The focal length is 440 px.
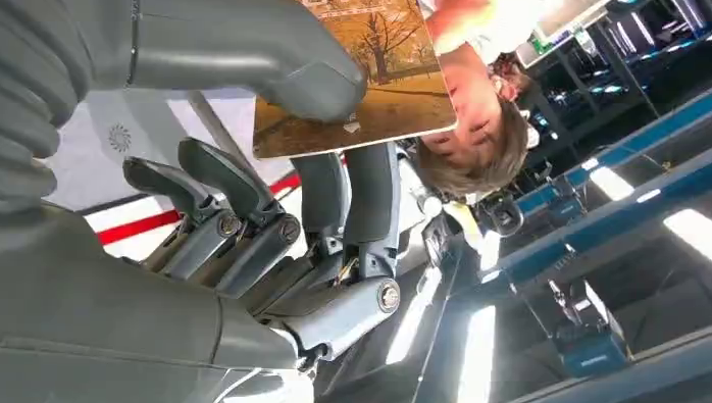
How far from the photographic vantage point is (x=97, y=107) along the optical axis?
1440 mm

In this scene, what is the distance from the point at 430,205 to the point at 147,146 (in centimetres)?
121.2

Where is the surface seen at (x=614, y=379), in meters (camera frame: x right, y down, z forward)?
(1.163, 0.799, 1.953)

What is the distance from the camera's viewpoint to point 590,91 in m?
5.503

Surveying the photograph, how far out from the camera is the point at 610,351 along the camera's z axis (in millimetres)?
1890

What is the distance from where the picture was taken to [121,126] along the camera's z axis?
1.444 meters

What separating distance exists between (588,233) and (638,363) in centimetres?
193.3

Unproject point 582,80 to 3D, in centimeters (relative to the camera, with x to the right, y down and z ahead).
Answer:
(286.3, -153.3, 552.3)

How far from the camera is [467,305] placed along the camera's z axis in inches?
171.16

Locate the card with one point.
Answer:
[368,65]

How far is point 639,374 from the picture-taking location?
1.908 m

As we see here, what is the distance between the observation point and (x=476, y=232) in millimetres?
2122

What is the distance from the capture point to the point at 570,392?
2.040 meters
